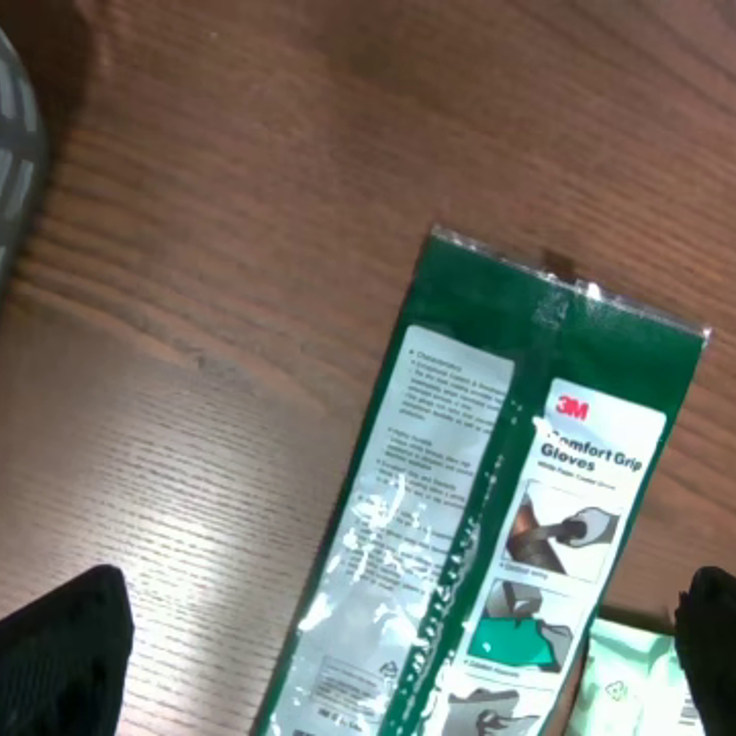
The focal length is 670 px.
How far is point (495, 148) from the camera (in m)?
0.293
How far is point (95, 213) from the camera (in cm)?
27.6
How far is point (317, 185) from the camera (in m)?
0.286
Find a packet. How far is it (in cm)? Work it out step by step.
Pixel: (536, 371)
Opposite edges: (346, 480), (609, 575)
Span in the image = sqrt((609 - 346)^2 + (575 - 480)^2) = 280 px
Real span ≈ 13.4 cm
Depth = focal length * real span / span in the image = 670 * 13.4 / 280 = 32.1 cm
